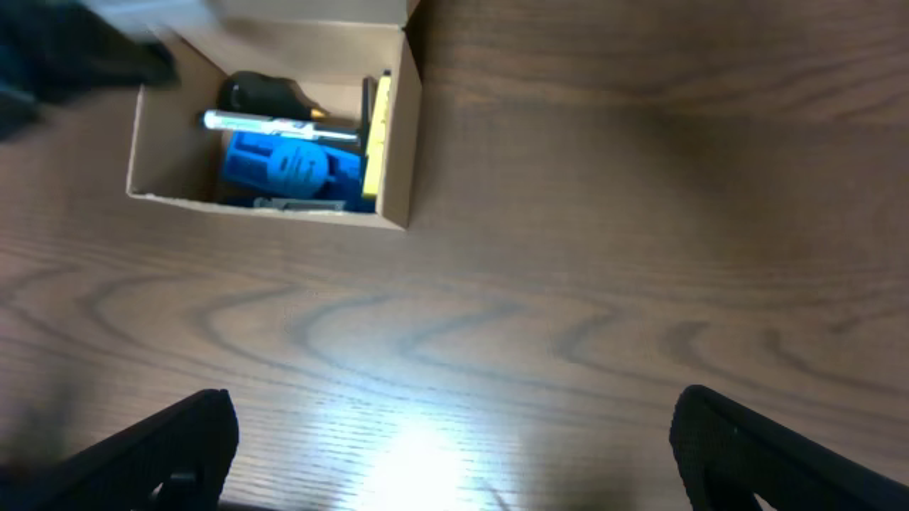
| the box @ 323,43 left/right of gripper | left |
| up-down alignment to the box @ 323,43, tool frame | up by 2.8 inches |
